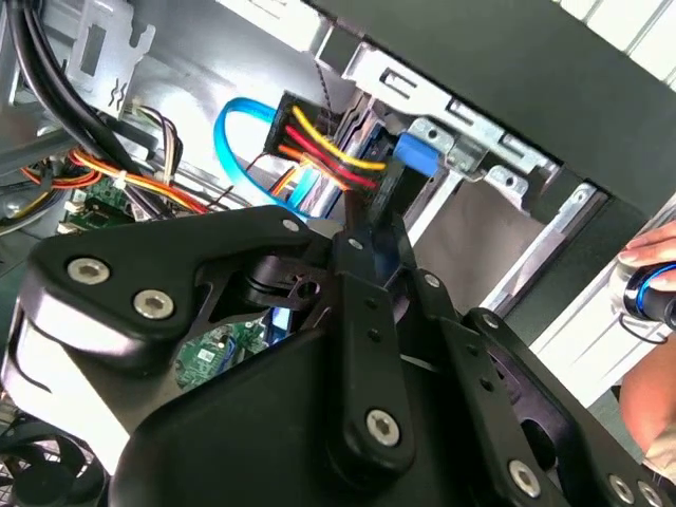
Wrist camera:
### How far is the spot at pixel (105, 89) from where the picture was taken? Roughly is fine. Write numbers in words.
two hundred thirty-five millimetres

### How far is the spot at pixel (565, 228) from where the picture was taken? Roughly is fine. Write numbers in words.
one hundred fifty-six millimetres

### How far is the spot at pixel (519, 307) from where the picture was taken? Roughly is fine. Write numbers in words.
one hundred sixty-six millimetres

